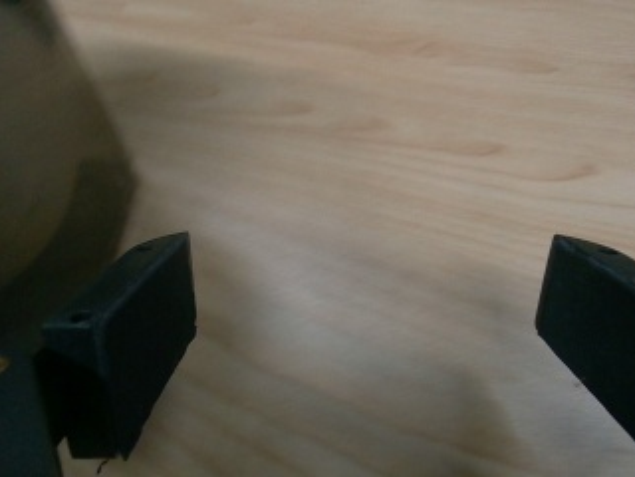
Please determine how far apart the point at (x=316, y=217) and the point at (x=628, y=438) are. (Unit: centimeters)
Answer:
11.0 cm
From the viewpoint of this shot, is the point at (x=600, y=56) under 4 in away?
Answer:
no
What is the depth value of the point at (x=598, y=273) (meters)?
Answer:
0.078 m
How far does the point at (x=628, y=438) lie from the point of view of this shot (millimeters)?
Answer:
106 mm
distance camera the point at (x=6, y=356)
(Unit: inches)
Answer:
2.5 in
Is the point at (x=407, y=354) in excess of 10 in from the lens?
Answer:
no
